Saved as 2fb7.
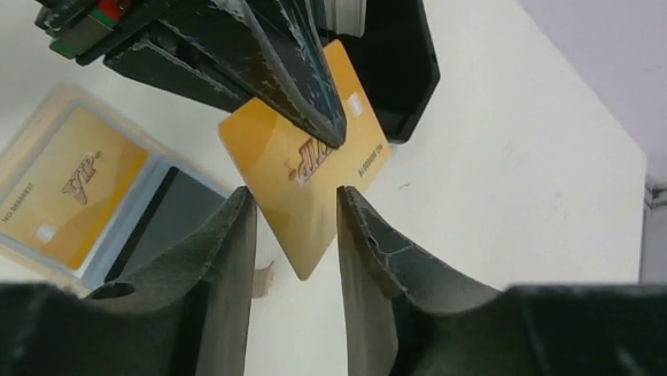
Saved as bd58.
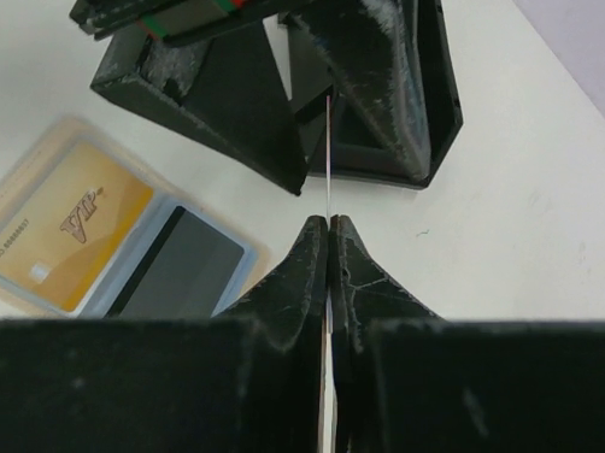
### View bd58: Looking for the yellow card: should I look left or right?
left

